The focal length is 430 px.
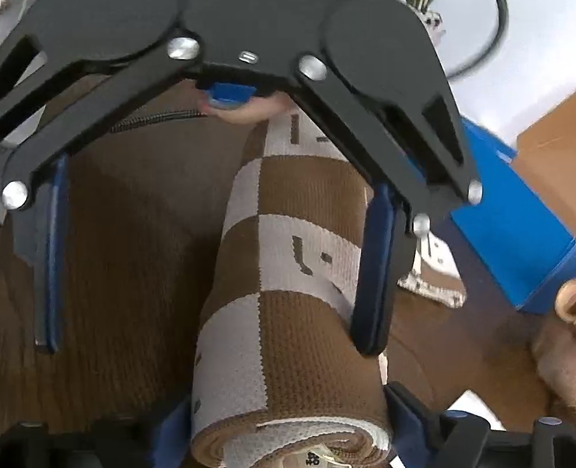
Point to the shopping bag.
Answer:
(290,304)

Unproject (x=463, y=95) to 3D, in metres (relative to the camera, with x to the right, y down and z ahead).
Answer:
(0.434, -0.359, 0.976)

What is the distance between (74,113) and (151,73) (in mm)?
23

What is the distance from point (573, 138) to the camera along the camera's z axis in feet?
2.107

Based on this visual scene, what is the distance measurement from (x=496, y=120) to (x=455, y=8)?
387mm

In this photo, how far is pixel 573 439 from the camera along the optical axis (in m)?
0.067

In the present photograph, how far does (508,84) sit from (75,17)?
0.994 metres

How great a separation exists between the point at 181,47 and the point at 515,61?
0.993 m

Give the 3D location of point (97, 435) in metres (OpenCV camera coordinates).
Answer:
(-0.041, 0.042, 0.078)

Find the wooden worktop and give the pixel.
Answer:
(122, 257)

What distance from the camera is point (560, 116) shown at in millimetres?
625

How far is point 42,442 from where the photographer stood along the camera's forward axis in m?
0.068

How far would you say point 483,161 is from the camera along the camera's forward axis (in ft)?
1.728

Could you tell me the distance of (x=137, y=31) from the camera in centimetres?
10.1

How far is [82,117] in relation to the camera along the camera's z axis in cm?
10.1

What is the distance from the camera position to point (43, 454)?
0.209 ft
